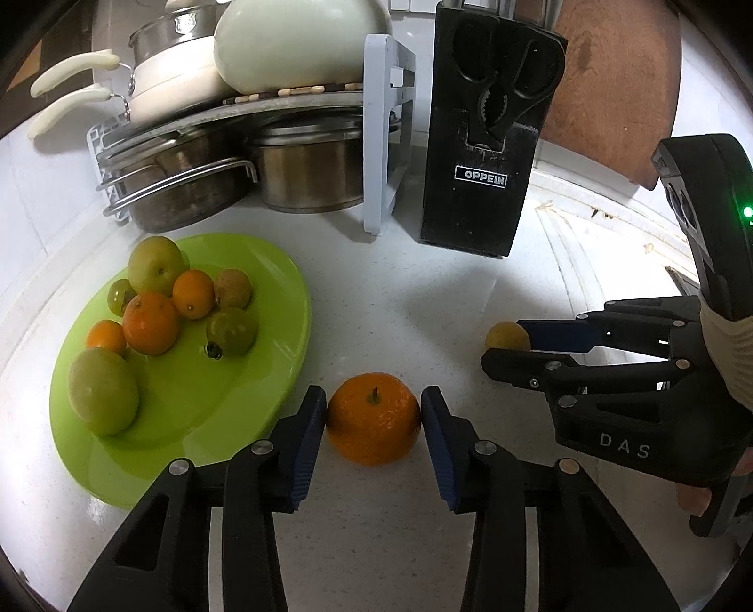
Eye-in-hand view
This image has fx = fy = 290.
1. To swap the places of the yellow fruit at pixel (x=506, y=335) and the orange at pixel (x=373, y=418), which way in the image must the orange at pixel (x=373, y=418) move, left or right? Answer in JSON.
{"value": "right"}
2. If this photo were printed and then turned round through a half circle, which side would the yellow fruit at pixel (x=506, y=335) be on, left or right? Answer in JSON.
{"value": "left"}
